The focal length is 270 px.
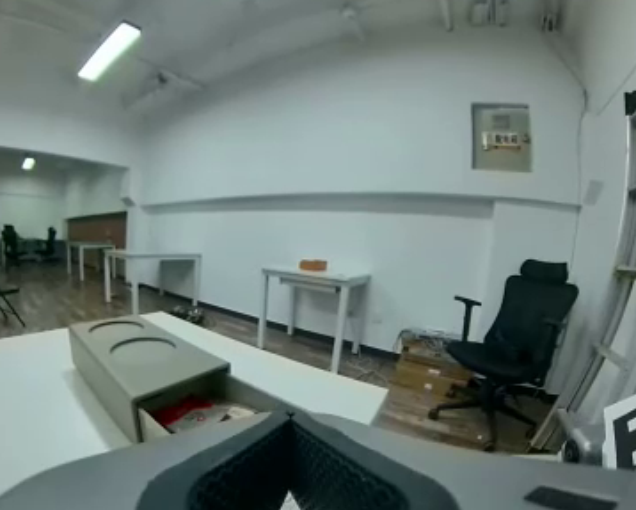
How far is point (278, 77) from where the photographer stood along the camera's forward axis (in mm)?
2701

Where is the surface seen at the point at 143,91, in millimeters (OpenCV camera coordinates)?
(-2522, -2527, 3248)

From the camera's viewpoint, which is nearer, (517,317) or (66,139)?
(517,317)

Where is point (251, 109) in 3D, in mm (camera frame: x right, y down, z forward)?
(-725, -1683, 2856)

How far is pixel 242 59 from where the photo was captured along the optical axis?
2.745 metres

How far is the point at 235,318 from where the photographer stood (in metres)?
3.001

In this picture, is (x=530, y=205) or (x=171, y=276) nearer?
(x=530, y=205)

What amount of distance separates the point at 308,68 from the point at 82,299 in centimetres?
403.4

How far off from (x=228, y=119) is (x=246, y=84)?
477 millimetres

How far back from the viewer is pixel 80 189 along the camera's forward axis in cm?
515.8

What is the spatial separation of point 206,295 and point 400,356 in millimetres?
2482

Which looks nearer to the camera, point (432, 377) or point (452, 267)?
point (432, 377)

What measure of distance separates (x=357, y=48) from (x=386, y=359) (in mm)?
2940

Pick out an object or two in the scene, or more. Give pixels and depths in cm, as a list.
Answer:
- red packet (194, 411): 21.6 cm
- box (132, 356): 24.4 cm
- black office chair (516, 338): 154.3 cm

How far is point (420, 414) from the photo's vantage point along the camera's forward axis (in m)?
1.502

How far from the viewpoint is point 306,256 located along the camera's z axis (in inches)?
104.52

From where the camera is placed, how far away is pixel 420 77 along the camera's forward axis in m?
2.093

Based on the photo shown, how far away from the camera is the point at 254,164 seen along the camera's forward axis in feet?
9.293
